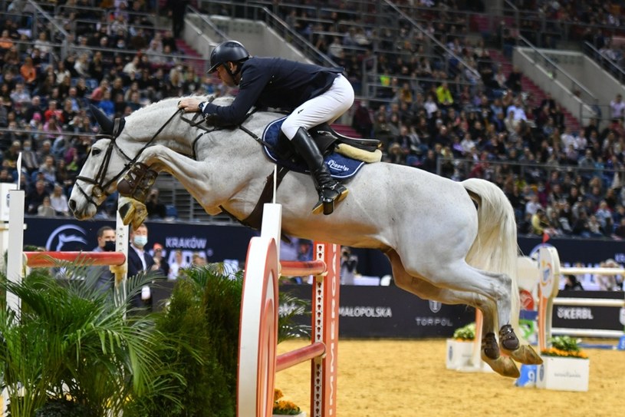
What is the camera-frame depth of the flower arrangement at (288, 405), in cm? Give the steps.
Edges: (272, 411), (301, 411)
Physical size across the line of sight ≈ 18.6 cm
Size in pixels = 301 − 272 = 29 px
Focal length ≈ 1780 px
Depth = focal length × physical size ÷ size in pixels = 1780 × 18.6 ÷ 29 = 1141.7 cm
